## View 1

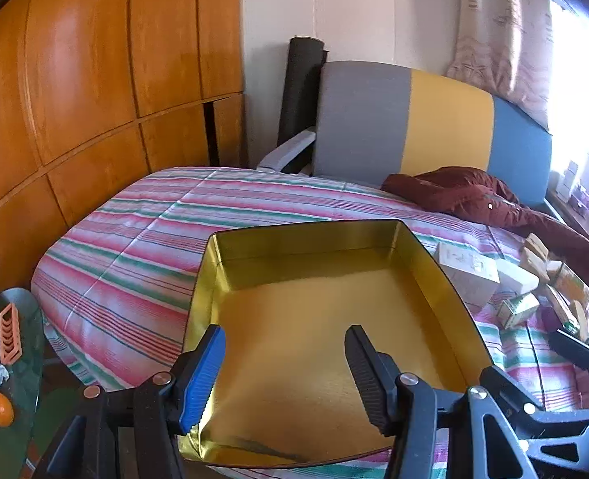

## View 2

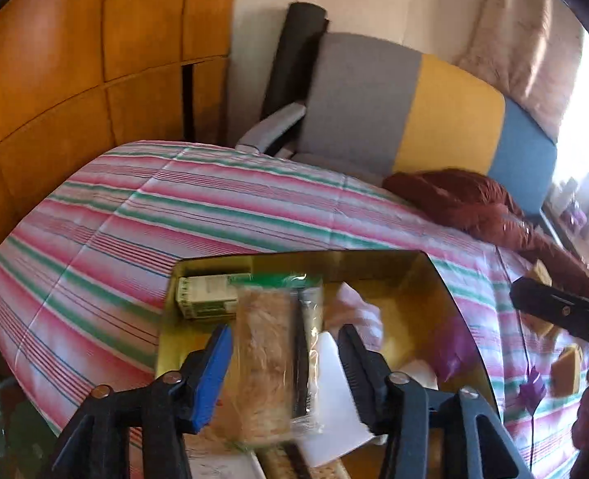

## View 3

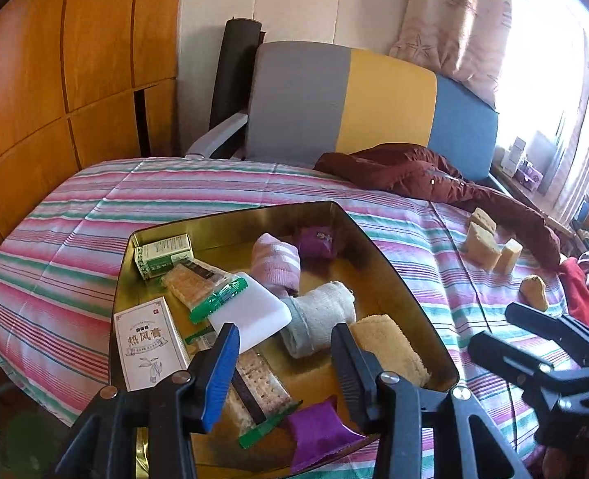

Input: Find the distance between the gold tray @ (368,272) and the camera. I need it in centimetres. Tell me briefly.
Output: Depth: 29.2cm.
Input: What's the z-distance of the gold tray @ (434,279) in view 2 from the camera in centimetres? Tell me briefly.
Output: Approximately 24.7cm.
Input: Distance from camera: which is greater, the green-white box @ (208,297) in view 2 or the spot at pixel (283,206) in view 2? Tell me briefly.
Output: Farther: the spot at pixel (283,206) in view 2
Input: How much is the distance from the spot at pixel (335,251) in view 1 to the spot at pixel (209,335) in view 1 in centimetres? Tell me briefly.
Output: Best guess: 28.6cm.
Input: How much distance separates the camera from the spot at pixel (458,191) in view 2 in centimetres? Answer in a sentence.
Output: It's roughly 45.3cm from the lens.
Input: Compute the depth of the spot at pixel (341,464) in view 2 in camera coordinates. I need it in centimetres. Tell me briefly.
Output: Around 13.1cm.
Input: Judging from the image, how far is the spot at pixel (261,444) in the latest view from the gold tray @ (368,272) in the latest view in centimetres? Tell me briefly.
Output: Looks like 21.9cm.
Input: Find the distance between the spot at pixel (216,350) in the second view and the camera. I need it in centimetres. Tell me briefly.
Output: Maybe 9.1cm.
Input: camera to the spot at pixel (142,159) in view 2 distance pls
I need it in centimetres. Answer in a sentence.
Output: That's 44.7cm.
